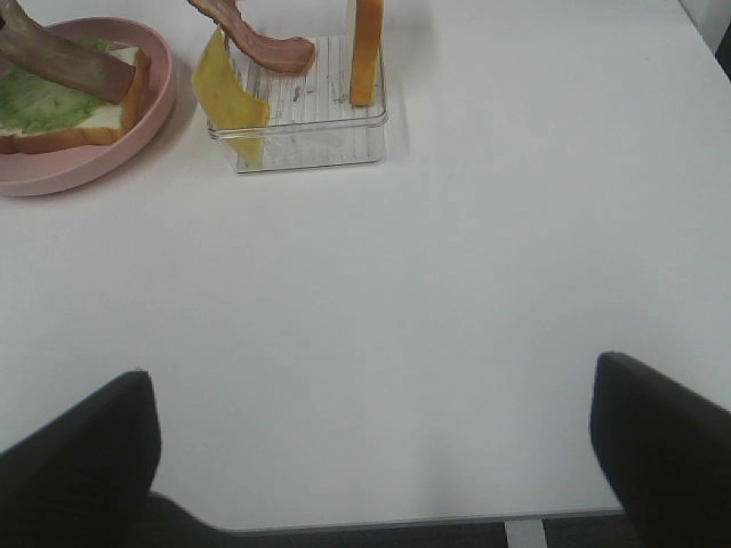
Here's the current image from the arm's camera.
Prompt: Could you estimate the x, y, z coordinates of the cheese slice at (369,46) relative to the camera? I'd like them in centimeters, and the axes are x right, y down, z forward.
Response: 0.3, -15.8, 43.7

